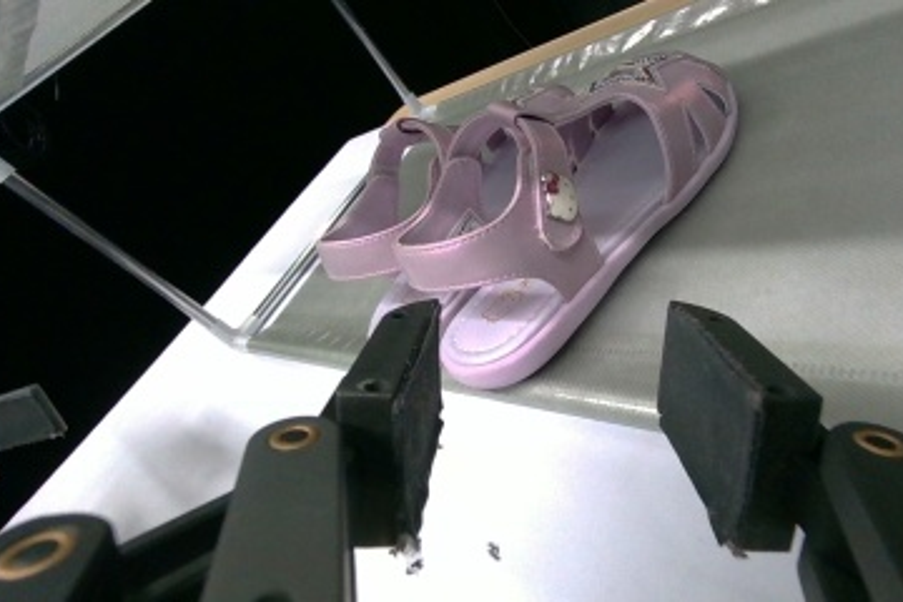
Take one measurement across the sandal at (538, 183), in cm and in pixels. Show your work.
True span ≈ 8.2 cm
Edge pixels: (469, 122), (628, 261)
Span in the image = √((628 - 469)² + (261 - 122)²) = 211 px
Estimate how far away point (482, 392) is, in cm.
21.4
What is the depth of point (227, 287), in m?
0.520
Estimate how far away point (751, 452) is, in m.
0.070
